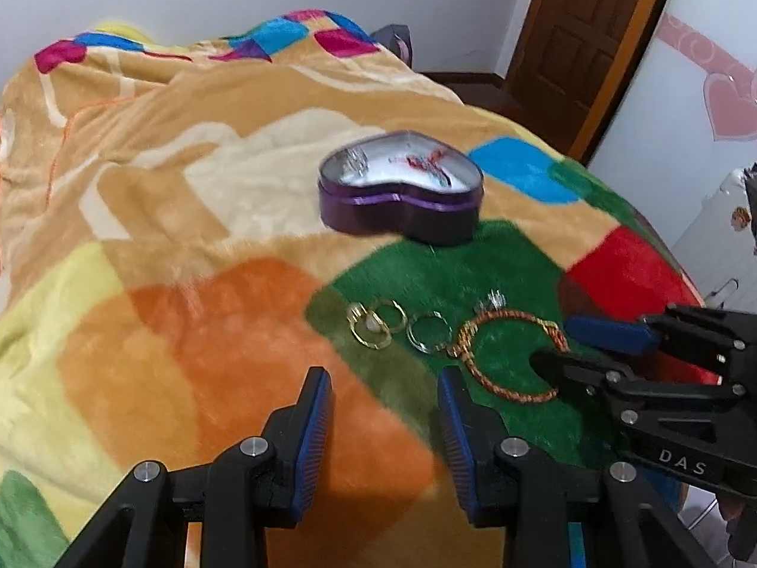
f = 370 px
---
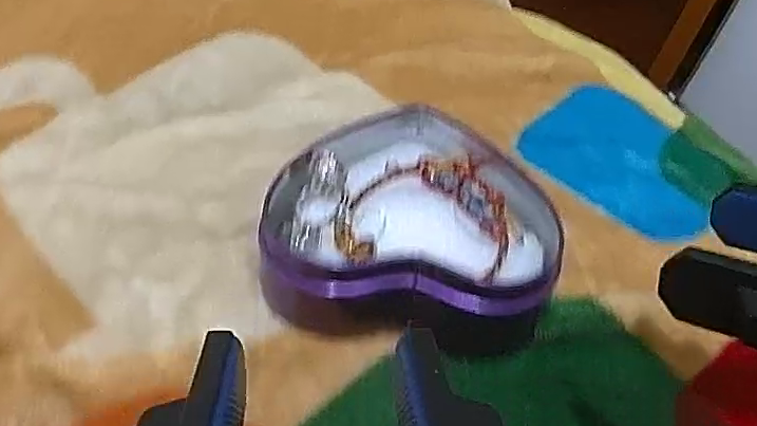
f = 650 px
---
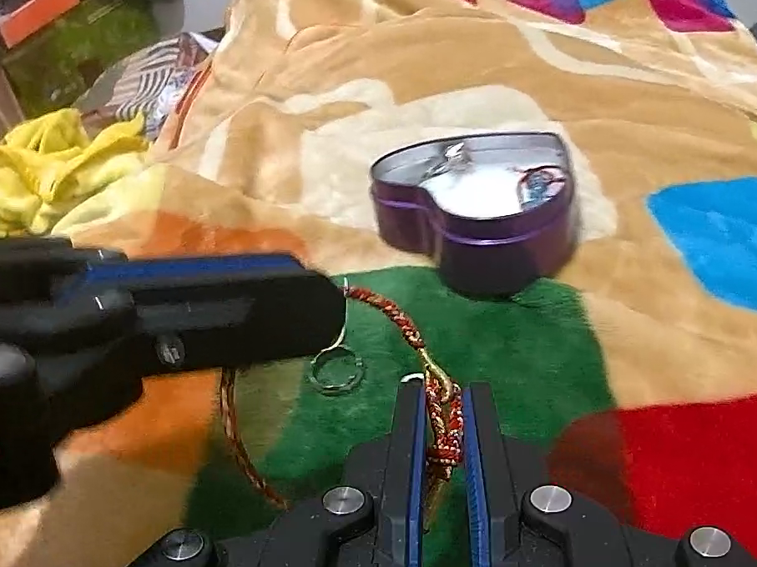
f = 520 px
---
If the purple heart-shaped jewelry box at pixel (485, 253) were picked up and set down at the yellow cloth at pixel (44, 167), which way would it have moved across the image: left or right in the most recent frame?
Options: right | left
left
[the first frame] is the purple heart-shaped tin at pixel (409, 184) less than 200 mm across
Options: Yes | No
Yes
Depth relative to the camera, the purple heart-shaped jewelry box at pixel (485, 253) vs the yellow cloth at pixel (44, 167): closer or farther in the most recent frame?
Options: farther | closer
closer
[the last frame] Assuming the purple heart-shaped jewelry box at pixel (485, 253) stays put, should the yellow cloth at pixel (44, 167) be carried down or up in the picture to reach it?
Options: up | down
down
